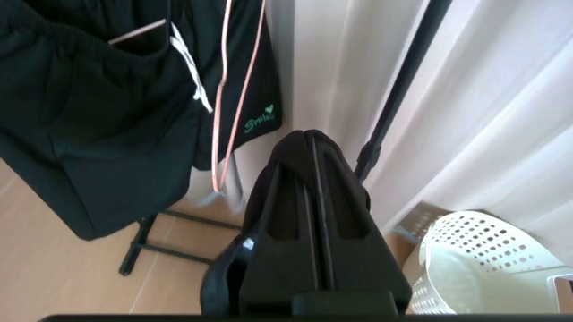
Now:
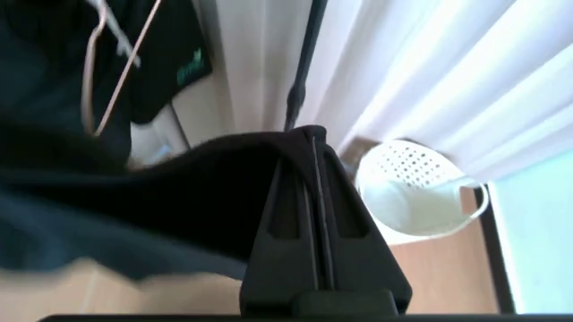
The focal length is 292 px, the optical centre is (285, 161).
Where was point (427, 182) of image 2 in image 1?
[507, 264]
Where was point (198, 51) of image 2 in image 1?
[269, 107]
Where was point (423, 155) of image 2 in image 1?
[502, 231]
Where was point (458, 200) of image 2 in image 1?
[554, 295]
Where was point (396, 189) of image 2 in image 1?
[465, 266]
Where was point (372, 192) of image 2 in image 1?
[435, 266]
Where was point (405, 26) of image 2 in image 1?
[494, 89]
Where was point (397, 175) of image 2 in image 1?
[468, 251]
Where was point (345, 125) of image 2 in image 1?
[411, 189]
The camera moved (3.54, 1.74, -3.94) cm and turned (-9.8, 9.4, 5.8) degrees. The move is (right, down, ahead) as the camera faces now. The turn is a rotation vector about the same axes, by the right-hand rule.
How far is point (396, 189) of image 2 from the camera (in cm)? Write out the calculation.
Match in image 1: (465, 266)
Lens distortion: small
Without the rotation = (465, 266) rotated by (9.8, -9.4, -5.8) degrees = (405, 192)
Parallax in x = 405 − 396 = 9 px, too small to triangulate
Depth by eye ≈ 141.3 cm
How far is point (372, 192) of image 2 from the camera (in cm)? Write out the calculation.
Match in image 1: (435, 266)
Lens distortion: small
Without the rotation = (435, 266) rotated by (9.8, -9.4, -5.8) degrees = (380, 196)
Parallax in x = 380 − 372 = 8 px, too small to triangulate
Depth by eye ≈ 138.7 cm
